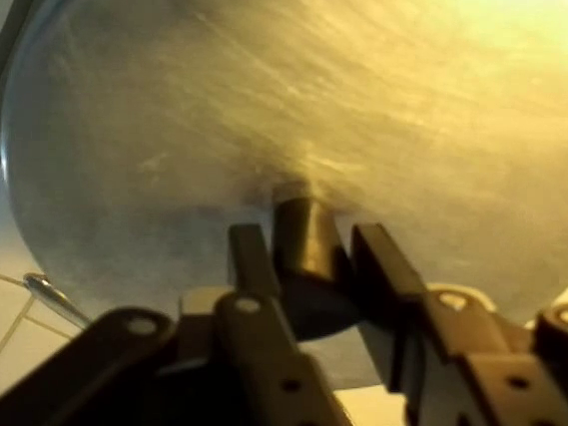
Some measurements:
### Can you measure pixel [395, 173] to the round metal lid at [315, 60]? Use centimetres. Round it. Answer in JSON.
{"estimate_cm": 4}

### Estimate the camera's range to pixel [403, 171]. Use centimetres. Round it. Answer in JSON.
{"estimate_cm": 18}

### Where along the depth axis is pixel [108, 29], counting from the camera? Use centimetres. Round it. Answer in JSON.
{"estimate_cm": 15}

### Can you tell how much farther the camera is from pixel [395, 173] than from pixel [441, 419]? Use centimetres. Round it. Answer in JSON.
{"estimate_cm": 6}

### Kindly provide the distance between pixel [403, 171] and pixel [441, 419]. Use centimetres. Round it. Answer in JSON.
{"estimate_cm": 7}

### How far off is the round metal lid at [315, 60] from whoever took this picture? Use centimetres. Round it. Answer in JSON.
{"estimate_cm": 16}

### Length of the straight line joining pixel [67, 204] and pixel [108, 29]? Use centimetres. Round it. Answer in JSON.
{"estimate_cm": 5}

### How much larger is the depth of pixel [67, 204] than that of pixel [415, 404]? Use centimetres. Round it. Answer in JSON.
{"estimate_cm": 5}

